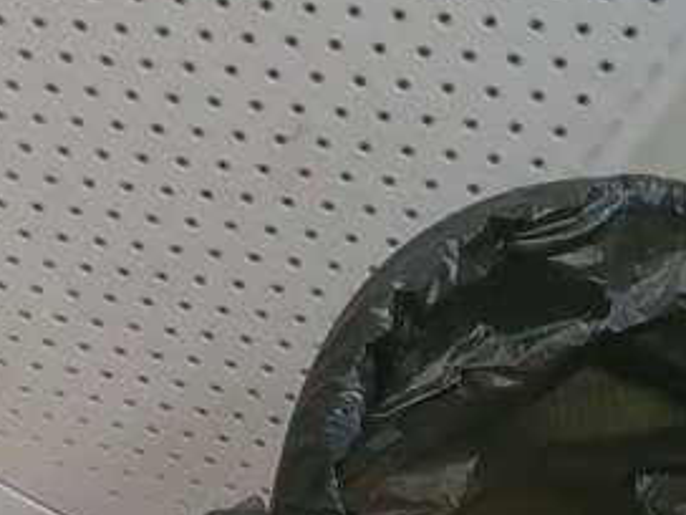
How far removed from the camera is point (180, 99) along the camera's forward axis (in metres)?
0.471

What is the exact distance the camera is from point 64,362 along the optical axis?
1.710ft

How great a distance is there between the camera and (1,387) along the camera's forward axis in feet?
1.733

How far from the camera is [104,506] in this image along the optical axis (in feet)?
1.802

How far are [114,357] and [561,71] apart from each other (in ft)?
0.858

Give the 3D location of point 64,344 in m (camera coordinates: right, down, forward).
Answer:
(-0.148, 0.047, 0.518)

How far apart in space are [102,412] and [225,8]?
0.735 ft

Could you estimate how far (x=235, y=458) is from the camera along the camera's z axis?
1.754 feet

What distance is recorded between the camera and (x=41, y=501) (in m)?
0.550

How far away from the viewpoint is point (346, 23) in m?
0.457

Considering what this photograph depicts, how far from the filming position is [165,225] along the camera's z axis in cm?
49.4

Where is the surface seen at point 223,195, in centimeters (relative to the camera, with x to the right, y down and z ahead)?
(-5.9, -3.0, 48.7)

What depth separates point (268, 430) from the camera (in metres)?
0.528

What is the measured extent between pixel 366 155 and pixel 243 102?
0.208 ft

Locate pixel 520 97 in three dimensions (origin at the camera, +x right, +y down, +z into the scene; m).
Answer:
(0.079, -0.072, 0.466)
